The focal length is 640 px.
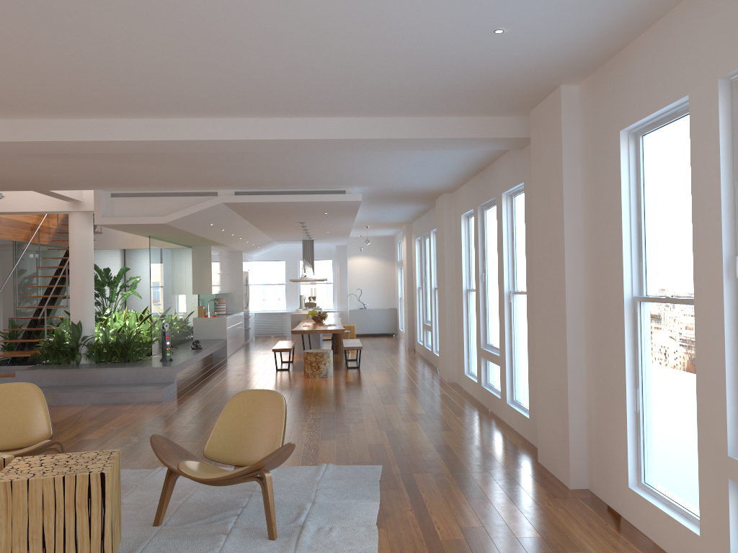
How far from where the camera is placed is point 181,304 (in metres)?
12.1

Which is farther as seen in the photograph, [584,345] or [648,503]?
[584,345]

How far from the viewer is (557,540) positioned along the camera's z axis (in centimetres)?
355

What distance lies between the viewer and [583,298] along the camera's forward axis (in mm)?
4427

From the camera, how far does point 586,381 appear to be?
4.41 metres

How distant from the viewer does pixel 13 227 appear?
34.1 ft

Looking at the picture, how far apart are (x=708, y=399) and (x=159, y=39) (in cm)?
333

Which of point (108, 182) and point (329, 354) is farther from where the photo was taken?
point (329, 354)

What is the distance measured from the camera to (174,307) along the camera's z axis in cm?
1148

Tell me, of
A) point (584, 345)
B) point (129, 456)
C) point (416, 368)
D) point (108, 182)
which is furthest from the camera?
point (416, 368)

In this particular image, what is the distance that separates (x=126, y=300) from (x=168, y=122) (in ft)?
30.5

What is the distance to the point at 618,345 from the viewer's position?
12.8ft

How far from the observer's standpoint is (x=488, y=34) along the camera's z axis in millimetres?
3484

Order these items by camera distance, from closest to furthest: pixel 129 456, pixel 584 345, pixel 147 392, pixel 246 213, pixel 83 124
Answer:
1. pixel 584 345
2. pixel 83 124
3. pixel 129 456
4. pixel 147 392
5. pixel 246 213

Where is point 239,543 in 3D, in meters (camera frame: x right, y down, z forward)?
(-0.72, 1.50, 3.58)

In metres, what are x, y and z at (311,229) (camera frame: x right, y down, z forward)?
(-1.13, -0.93, 12.56)

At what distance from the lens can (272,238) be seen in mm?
14890

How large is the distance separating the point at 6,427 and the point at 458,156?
4.61 meters

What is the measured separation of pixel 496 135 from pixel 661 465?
2846mm

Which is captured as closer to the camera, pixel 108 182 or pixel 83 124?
pixel 83 124

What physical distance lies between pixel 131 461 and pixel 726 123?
16.0 ft

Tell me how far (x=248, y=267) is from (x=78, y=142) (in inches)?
451

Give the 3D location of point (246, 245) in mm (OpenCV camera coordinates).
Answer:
(-2734, -702, 14302)
